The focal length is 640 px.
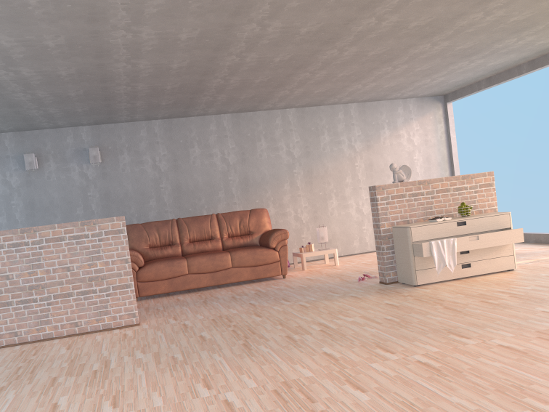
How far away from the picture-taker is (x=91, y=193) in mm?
9644

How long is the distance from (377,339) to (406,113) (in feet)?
23.3

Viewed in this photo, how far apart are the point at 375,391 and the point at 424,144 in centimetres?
816

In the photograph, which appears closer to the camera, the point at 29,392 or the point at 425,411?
the point at 425,411

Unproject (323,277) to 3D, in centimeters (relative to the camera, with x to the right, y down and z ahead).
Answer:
(62, 90, 803)

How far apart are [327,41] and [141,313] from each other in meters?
3.43

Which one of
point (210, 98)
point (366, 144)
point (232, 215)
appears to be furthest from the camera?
point (366, 144)

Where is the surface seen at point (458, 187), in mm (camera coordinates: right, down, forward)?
(2007, -198, 6955)

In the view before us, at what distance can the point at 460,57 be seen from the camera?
778 cm

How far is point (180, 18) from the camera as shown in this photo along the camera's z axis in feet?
16.3

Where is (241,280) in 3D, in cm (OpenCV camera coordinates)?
(-43, 96, 834)

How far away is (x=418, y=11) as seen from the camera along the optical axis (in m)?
5.54

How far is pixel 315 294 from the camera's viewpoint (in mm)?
6703

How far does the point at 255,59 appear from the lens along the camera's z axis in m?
6.64

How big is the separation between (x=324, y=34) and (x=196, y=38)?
1185 mm

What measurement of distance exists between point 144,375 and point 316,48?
12.2 ft

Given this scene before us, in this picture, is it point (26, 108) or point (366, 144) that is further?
point (366, 144)

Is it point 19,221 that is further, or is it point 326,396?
point 19,221

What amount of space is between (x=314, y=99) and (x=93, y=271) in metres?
4.79

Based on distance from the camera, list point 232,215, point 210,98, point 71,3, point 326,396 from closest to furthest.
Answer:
1. point 326,396
2. point 71,3
3. point 210,98
4. point 232,215

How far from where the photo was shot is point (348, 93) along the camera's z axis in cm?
949

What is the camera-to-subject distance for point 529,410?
8.66ft

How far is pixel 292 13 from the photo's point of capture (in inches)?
203
